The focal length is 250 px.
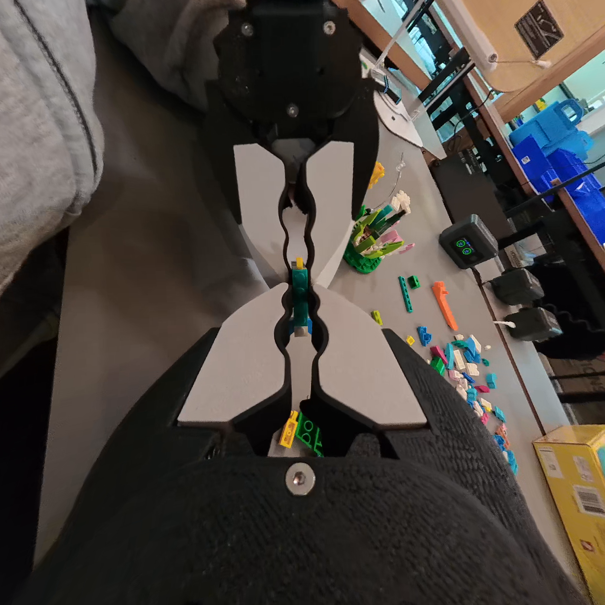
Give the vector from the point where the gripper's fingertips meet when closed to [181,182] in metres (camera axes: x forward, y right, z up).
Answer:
(0.048, -0.091, 0.083)

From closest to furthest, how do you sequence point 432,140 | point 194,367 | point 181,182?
point 194,367, point 181,182, point 432,140

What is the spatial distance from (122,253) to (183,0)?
0.548 feet

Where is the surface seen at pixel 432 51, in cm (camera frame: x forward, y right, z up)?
(192.3, 98.7, 190.4)

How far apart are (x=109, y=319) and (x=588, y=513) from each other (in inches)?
22.28

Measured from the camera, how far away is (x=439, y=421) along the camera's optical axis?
64 mm

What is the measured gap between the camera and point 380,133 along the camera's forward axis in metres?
0.476

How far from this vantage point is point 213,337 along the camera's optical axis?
9.1 centimetres

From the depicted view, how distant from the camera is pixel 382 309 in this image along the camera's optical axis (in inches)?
11.06

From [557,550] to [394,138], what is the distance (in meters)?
0.680

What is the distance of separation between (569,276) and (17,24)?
6.499 ft

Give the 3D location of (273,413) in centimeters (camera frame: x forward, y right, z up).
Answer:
(7.1, -0.8, -3.1)

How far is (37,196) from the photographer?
88 millimetres

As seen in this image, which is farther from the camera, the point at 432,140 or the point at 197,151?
the point at 432,140

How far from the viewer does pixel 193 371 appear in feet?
0.256

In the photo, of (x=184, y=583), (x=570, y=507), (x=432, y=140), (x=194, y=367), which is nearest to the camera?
(x=184, y=583)

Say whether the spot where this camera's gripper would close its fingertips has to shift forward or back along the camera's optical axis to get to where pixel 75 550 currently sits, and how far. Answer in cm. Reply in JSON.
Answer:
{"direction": "back", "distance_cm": 10.0}

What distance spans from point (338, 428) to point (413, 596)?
0.035 metres

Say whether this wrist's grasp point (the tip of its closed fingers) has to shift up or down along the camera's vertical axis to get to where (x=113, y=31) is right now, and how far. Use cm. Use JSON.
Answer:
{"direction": "up", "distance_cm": 20.1}

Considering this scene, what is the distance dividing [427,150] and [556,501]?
0.702 metres

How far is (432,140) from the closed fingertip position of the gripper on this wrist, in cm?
78.3

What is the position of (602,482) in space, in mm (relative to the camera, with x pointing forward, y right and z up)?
(317, 374, -225)

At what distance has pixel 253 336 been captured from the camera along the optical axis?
0.300 ft

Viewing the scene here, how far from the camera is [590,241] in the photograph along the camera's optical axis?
1.204 metres

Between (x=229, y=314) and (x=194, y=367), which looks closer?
(x=194, y=367)

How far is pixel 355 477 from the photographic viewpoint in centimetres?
5.0

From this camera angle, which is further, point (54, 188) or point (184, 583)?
point (54, 188)
